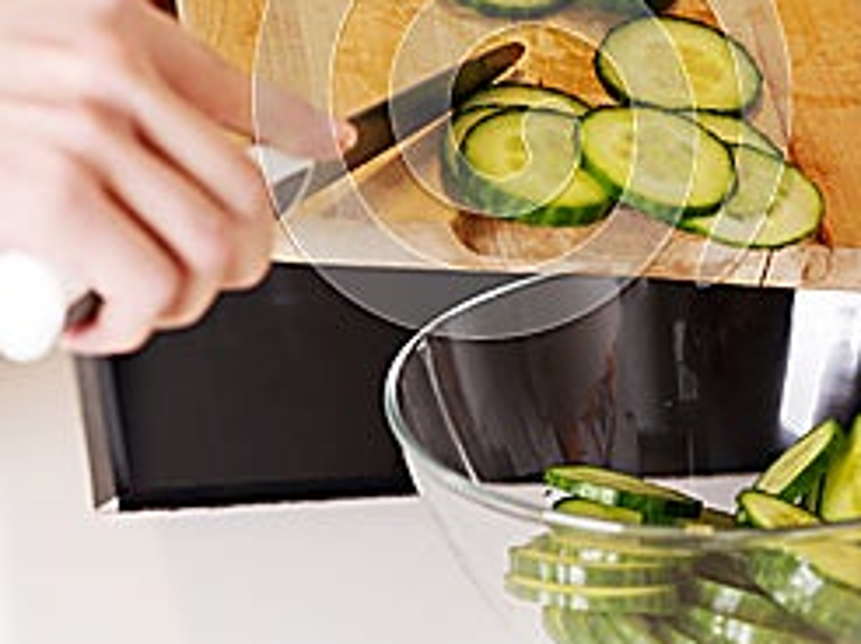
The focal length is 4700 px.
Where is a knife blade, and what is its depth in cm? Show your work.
Location: (386, 124)
Edge pixels: (271, 194), (523, 47)
Size in pixels = sqrt((523 - 271)**2 + (194 - 47)**2) = 292 px
Physical size ~ 8.0 cm
Depth = focal length * physical size / size in pixels = 4700 * 8.0 / 292 = 128.8 cm
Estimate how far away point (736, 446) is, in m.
1.33
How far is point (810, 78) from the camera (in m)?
1.32
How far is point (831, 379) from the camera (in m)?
1.31
